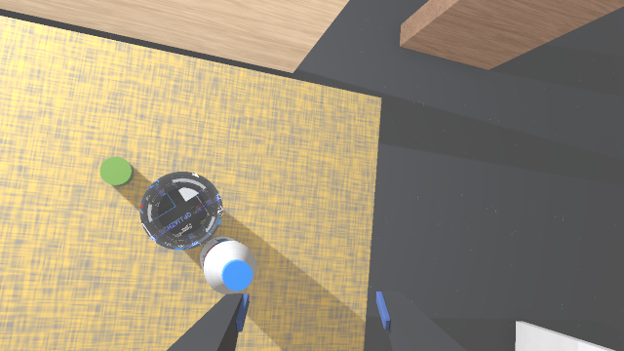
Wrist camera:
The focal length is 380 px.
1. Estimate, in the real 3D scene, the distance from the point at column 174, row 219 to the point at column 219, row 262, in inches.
6.6
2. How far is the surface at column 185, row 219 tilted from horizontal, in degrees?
0
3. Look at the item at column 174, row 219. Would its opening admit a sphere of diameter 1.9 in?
yes
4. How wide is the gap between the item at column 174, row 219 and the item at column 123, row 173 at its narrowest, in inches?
1.6
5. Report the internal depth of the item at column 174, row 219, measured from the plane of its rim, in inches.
4.4
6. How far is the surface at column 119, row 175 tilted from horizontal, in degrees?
0
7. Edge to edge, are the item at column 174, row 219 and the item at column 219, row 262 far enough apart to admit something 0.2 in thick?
yes
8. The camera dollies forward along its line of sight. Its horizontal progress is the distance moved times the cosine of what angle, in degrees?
71
